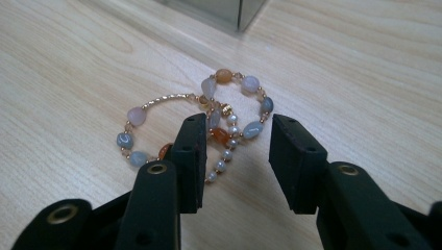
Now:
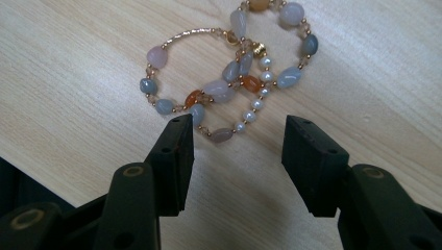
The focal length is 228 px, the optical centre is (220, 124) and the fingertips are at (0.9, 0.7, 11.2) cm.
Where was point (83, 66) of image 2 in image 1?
[64, 125]
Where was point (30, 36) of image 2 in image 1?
[19, 101]
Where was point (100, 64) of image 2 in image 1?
[81, 122]
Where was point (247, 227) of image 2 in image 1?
out of view
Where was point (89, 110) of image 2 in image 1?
[56, 167]
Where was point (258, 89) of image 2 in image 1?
[227, 140]
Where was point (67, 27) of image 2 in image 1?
[57, 94]
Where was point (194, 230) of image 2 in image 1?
out of view
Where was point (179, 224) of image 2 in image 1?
out of view
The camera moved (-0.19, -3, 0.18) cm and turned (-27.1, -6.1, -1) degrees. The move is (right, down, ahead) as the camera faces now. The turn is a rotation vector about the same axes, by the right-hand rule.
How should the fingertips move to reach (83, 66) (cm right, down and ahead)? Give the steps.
In image 1: (64, 125)
Lens distortion: small
Corrected for the turn = (64, 125) rotated by (27.1, 6.1, 1) degrees = (83, 10)
Parallax in y = 10 − 66 = -56 px
Pixels from centre = 10 − 124 = -114 px
Depth = (focal length × move down − pixels from centre × move ahead) / parallax = (228 × (-3) − (-114) × 0.18) / (-56) = (-684 − (-20.52)) / (-56) = -663.48 / (-56) = 11.8 cm
Right of the camera = (x − centre x) × depth / focal length = (83 − 220) × 11.8 / 228 = -7.1 cm
Down from the camera = (y − centre y) × depth / focal length = (66 − 124) × 11.8 / 228 = -3.0 cm
Offset = (right, down, depth) − fingertips = (-7.1, -3.0, 11.8) − (0.9, 0.7, 11.2) = (-8.0, -3.7, 0.6) cm
Is that point where the fingertips would close? no
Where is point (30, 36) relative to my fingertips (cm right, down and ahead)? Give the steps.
In image 1: (19, 101)
Lens distortion: small
Corrected for the turn = (19, 101) rotated by (27.1, 6.1, 1) degrees = (30, -19)
Parallax in y = -19 − 36 = -55 px
Pixels from centre = -19 − 124 = -143 px
Depth = (focal length × move down − pixels from centre × move ahead) / parallax = (228 × (-3) − (-143) × 0.18) / (-55) = (-684 − (-25.74)) / (-55) = -658.26 / (-55) = 12.0 cm
Right of the camera = (x − centre x) × depth / focal length = (30 − 220) × 12.0 / 228 = -10.0 cm
Down from the camera = (y − centre y) × depth / focal length = (36 − 124) × 12.0 / 228 = -4.6 cm
Offset = (right, down, depth) − fingertips = (-10.0, -4.6, 12.0) − (0.9, 0.7, 11.2) = (-10.9, -5.3, 0.8) cm
Is that point where the fingertips would close? no
